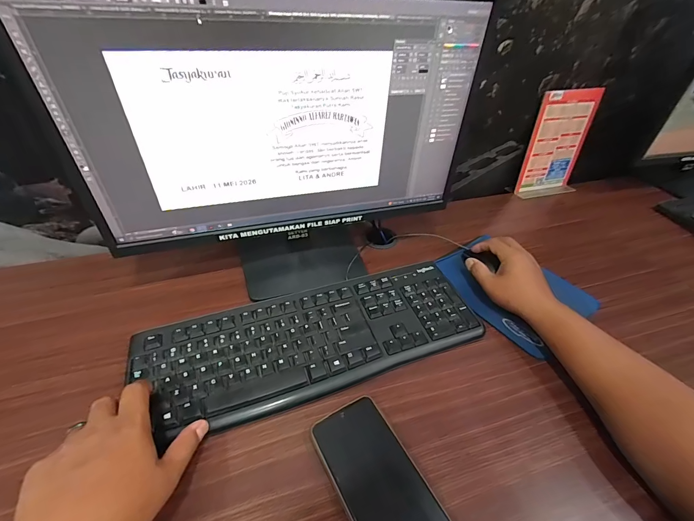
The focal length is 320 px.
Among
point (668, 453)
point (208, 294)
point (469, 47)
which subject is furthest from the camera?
point (208, 294)

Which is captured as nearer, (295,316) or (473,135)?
(295,316)

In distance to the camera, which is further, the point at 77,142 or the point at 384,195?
the point at 384,195

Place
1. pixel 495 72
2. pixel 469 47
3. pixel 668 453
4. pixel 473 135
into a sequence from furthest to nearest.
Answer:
pixel 473 135 > pixel 495 72 > pixel 469 47 > pixel 668 453

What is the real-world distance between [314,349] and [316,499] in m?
0.151

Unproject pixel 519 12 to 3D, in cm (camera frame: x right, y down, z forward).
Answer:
(27.5, -39.6, 51.9)

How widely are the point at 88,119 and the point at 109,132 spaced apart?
19 millimetres

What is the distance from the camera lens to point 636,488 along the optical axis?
1.061 ft

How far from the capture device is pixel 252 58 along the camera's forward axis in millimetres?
340

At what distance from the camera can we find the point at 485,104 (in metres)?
0.608

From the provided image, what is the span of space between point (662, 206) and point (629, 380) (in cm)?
60.6

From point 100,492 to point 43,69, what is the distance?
1.176 ft

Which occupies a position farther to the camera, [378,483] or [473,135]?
[473,135]

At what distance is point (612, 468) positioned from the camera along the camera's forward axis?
337 millimetres

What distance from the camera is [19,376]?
14.81 inches

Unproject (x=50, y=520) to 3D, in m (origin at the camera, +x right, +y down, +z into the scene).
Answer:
(-0.192, 0.169, 0.211)

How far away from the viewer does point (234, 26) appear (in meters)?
0.319

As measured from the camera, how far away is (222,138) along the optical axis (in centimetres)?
38.4

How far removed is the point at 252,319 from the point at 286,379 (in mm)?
99

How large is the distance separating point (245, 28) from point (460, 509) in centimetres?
50.8

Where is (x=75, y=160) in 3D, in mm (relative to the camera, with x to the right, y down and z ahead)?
(-290, -107, 347)

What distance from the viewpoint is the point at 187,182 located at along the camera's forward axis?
40.1cm

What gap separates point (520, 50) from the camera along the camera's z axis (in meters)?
0.567
